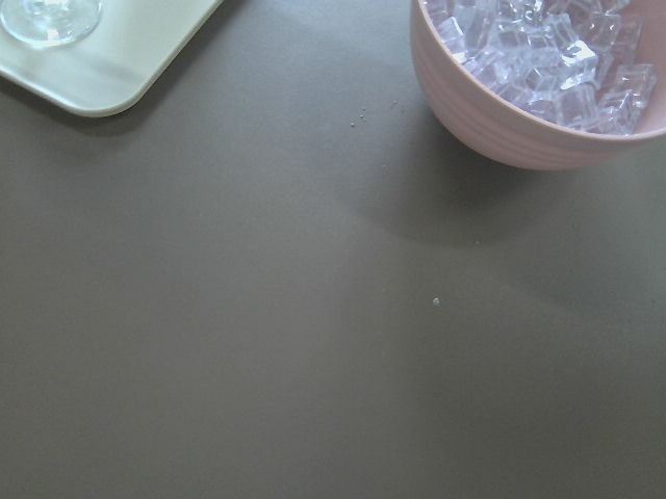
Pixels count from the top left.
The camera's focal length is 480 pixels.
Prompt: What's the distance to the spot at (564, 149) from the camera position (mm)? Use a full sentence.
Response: From the lens, the spot at (564, 149) is about 291 millimetres away.

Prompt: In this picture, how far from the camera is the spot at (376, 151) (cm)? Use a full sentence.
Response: The spot at (376, 151) is at a depth of 36.7 centimetres.

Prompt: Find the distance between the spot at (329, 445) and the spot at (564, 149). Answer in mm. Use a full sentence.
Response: The direct distance between the spot at (329, 445) and the spot at (564, 149) works out to 228 millimetres.

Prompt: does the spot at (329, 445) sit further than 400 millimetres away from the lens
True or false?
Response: false

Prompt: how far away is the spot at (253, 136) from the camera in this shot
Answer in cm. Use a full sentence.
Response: The spot at (253, 136) lies at roughly 35.1 centimetres from the camera.

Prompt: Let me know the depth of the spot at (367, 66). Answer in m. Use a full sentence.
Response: The distance from the camera to the spot at (367, 66) is 0.393 metres.

